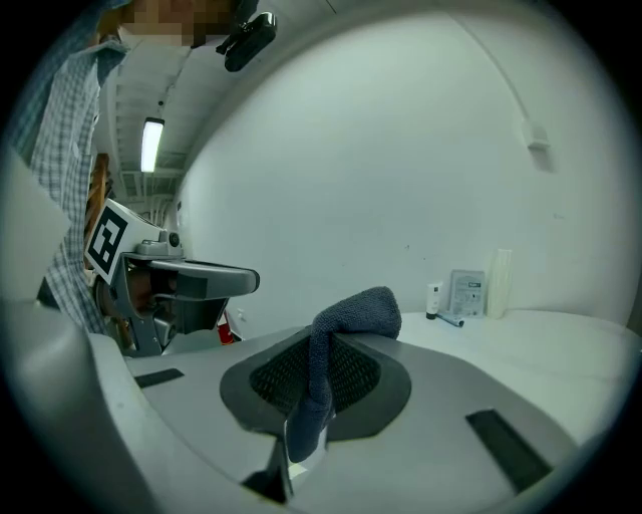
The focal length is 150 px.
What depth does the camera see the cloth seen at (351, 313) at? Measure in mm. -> 96 mm
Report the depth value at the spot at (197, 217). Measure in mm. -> 1449 mm
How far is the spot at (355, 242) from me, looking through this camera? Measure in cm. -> 55.9 cm
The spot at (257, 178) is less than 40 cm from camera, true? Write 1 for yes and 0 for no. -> 0
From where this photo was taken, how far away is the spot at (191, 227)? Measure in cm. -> 164.7 cm
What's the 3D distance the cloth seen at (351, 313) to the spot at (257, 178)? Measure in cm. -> 93.0 cm
